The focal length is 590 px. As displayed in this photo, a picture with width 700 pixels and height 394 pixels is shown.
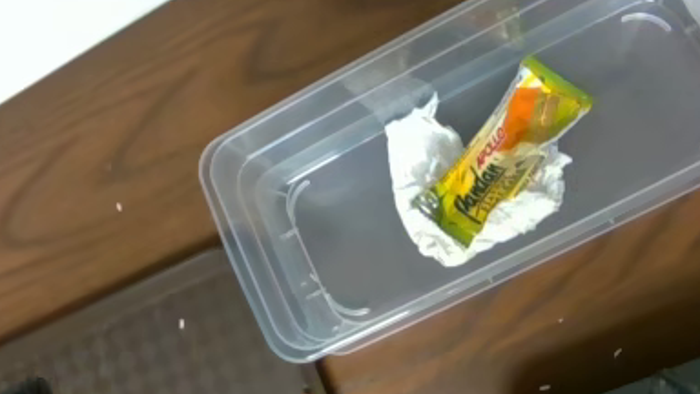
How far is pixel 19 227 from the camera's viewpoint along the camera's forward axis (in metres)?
0.468

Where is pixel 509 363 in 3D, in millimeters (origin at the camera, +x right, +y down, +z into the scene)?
(101, 106, 375)

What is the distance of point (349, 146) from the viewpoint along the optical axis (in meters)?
0.417

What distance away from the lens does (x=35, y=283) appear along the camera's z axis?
45.4 centimetres

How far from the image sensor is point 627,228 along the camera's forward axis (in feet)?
1.232

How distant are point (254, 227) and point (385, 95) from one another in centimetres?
12.0

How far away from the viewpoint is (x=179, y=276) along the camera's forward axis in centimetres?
42.8

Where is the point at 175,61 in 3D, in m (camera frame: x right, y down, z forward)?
(-0.138, -0.107, 0.467)

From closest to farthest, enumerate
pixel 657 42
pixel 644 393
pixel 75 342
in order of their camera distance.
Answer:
pixel 644 393 < pixel 657 42 < pixel 75 342

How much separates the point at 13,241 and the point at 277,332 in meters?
0.272

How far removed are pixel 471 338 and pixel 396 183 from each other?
0.366ft

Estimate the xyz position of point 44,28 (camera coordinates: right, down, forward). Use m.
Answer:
(-0.230, -0.127, 0.441)

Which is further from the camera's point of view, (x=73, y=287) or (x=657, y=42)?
(x=73, y=287)

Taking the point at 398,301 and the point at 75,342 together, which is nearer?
the point at 398,301

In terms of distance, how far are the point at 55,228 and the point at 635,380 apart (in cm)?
42.7

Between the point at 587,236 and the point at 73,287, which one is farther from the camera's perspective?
the point at 73,287

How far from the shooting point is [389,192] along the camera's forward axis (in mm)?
409

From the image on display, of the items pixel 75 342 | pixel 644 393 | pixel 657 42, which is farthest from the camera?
pixel 75 342

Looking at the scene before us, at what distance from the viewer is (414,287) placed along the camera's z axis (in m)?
0.393

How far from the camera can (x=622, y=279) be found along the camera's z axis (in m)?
0.371

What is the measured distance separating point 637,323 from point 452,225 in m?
0.132

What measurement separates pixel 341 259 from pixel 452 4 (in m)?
0.199

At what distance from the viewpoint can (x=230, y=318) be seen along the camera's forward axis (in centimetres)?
41.6
